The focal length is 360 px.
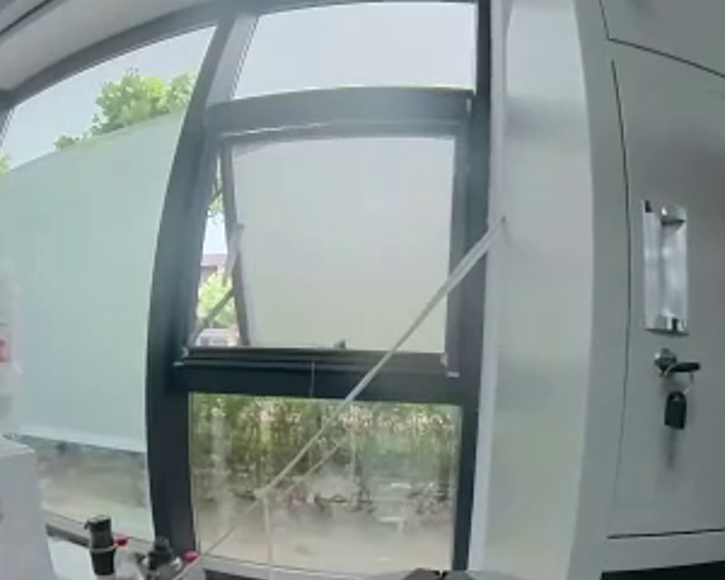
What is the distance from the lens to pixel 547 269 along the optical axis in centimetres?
36.9

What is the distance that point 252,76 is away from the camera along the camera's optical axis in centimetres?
140.2

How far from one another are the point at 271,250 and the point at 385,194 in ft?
1.373

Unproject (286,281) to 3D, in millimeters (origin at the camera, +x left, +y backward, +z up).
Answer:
(253, -1254, 31)

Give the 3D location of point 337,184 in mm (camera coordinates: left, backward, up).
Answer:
(87, -1252, 349)

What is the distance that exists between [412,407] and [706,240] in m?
0.878

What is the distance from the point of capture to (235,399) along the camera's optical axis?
1128 mm

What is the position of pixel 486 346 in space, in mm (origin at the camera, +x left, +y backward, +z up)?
(-297, -834, -130)

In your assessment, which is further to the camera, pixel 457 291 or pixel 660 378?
pixel 457 291

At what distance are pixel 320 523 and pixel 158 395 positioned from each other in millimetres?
647

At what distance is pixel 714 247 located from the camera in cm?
22.4

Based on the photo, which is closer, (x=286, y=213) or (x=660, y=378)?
(x=660, y=378)

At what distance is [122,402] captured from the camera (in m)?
1.164

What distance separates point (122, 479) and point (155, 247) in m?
0.807

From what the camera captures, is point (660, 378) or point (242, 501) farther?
point (242, 501)

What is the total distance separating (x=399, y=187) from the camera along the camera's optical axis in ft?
3.936

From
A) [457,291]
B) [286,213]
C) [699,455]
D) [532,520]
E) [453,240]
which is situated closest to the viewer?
[699,455]

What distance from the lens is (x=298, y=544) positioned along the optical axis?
102.9 cm

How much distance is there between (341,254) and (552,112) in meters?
0.887

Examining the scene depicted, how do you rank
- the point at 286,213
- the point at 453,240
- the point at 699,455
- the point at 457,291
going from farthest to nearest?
1. the point at 286,213
2. the point at 453,240
3. the point at 457,291
4. the point at 699,455

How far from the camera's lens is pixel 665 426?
202mm

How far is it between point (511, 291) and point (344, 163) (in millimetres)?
861

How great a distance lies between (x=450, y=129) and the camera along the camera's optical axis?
1145 millimetres
